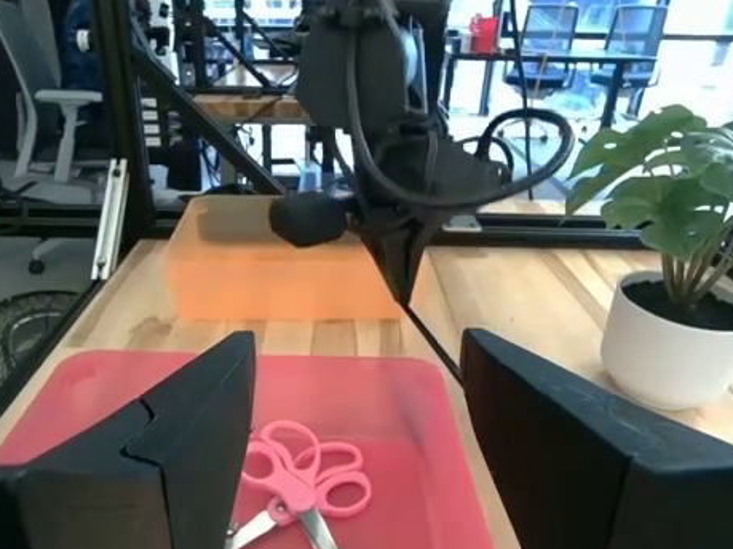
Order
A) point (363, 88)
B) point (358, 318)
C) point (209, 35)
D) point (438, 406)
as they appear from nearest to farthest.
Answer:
point (363, 88) < point (438, 406) < point (358, 318) < point (209, 35)

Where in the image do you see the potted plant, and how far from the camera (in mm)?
(682, 289), 410 mm

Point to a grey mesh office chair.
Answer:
[27, 104]

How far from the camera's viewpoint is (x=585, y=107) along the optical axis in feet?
14.365

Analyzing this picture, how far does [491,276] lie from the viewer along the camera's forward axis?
0.623 m

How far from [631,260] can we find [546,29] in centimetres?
425.4

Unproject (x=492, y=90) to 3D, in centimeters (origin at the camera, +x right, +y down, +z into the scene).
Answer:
(102.8, -151.9, 437.4)

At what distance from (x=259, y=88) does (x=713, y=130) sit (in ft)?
4.923

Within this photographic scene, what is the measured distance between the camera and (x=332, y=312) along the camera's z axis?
516mm

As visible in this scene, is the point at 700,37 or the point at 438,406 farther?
the point at 700,37

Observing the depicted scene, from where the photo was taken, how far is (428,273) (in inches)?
24.44

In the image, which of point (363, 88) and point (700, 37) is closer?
point (363, 88)

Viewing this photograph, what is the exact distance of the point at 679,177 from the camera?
36.6cm

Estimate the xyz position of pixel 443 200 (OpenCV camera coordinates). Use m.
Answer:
(0.048, -0.048, 0.339)

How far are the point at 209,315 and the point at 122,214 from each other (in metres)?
0.209

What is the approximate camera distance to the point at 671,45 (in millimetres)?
4175

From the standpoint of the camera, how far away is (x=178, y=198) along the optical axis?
71.4cm

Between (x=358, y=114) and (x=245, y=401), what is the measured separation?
22.9cm

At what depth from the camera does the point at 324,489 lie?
330 millimetres
